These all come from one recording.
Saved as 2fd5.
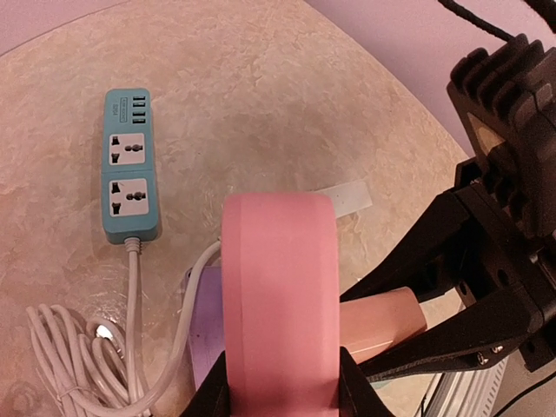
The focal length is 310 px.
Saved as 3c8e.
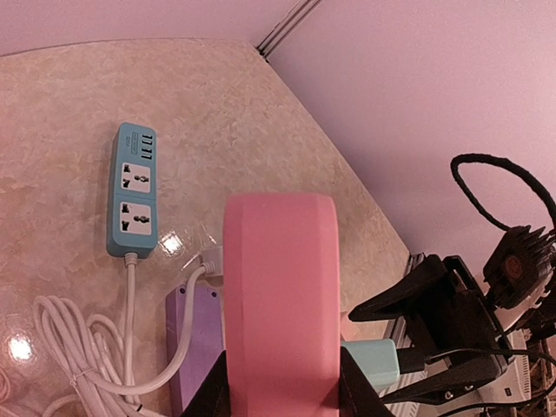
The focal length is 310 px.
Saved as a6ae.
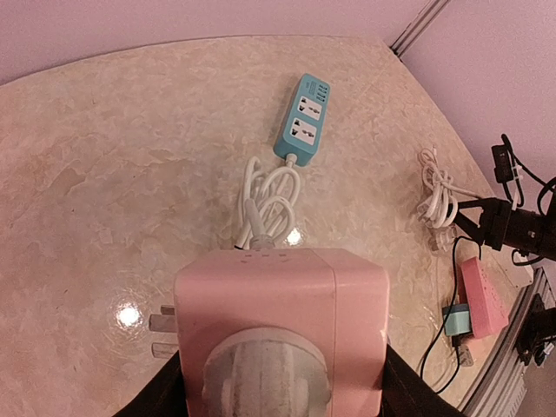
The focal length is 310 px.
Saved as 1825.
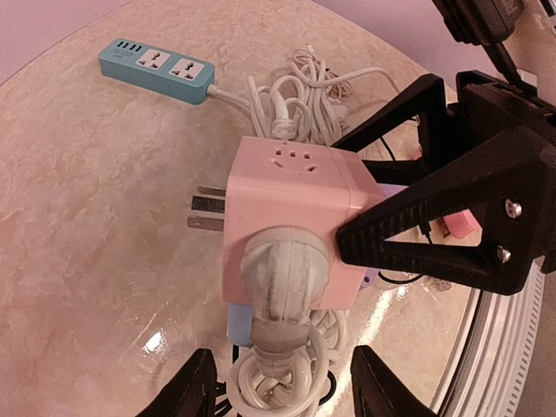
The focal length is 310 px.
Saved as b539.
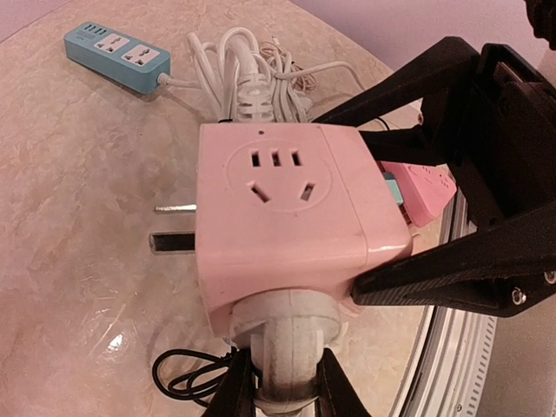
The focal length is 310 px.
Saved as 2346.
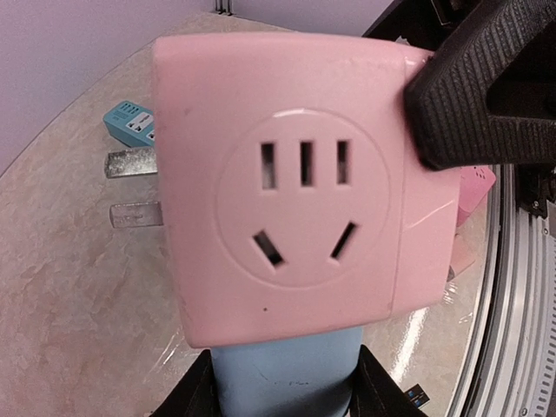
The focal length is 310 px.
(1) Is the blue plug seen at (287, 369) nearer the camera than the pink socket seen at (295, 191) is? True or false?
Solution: false
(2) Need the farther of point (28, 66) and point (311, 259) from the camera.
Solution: point (28, 66)
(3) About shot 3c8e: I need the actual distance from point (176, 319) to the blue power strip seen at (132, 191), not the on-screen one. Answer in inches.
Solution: 5.5 inches
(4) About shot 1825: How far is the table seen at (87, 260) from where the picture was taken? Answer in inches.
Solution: 9.8 inches
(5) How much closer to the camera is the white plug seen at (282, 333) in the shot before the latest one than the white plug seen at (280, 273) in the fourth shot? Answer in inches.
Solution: 0.9 inches
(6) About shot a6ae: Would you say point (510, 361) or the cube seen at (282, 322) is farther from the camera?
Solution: point (510, 361)
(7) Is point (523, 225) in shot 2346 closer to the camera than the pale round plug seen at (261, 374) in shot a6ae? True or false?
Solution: false
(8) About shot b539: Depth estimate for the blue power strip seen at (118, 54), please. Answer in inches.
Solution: 11.5 inches
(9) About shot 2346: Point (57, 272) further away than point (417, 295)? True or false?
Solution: true
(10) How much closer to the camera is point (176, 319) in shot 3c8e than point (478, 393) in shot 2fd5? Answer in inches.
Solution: 2.6 inches
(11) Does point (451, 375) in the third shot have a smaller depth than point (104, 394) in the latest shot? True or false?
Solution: false
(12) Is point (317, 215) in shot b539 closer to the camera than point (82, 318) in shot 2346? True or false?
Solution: true
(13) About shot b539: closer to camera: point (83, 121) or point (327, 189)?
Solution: point (327, 189)
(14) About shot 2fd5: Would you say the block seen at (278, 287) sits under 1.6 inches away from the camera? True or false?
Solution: false
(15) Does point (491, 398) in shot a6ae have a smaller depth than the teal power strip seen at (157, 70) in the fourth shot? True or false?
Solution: false
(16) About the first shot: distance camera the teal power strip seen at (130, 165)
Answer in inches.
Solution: 9.9 inches
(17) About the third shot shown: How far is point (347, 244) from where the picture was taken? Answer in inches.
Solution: 15.0 inches
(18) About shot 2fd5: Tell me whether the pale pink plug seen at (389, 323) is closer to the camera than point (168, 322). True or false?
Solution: true
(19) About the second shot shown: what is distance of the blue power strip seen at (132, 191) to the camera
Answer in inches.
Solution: 11.8 inches
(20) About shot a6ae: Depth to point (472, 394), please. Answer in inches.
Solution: 14.3 inches
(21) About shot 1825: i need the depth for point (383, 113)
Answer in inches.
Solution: 5.7 inches
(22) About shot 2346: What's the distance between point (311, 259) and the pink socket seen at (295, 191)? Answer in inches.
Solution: 0.5 inches
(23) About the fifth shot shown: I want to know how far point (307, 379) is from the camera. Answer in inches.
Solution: 2.8 inches
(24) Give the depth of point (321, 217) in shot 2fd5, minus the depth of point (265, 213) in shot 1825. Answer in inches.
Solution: -1.1 inches
